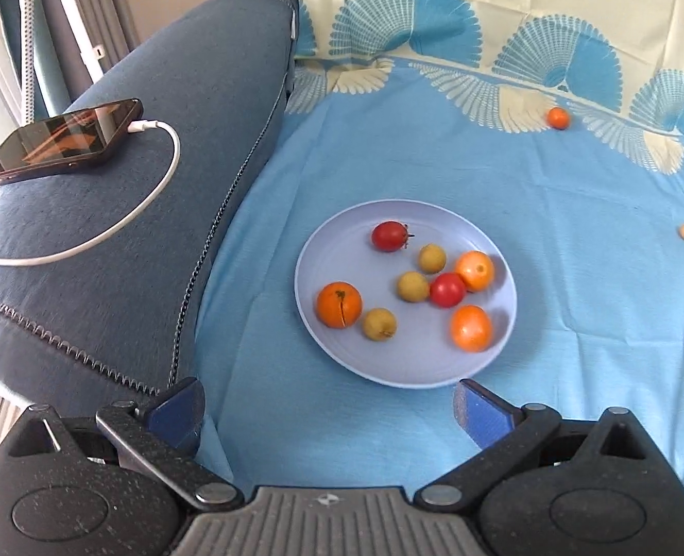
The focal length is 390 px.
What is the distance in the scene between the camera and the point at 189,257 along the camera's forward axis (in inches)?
11.68

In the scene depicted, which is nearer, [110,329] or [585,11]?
[110,329]

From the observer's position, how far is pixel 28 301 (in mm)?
164

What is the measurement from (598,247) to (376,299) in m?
0.276

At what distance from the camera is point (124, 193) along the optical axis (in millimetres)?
225

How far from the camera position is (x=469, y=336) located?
28.3cm

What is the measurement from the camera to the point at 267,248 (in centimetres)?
36.8

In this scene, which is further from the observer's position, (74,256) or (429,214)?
(429,214)

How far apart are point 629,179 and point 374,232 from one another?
424 millimetres

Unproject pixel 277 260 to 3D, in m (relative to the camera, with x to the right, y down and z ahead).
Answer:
(-0.060, -0.016, 0.358)

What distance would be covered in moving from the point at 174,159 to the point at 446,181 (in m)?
0.307

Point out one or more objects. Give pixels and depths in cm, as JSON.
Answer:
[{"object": "cloth", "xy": [573, 265], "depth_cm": 35.7}, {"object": "pale lavender plastic plate", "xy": [403, 359], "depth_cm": 29.7}]

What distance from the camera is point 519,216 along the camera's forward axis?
395mm

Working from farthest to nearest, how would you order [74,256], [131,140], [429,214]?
[429,214]
[131,140]
[74,256]

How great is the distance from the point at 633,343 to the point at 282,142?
0.464 meters

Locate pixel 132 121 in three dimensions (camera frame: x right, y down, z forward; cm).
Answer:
(-15.0, -11.5, 23.1)

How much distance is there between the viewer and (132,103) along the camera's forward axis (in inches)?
9.42

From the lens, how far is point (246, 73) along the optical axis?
15.04 inches
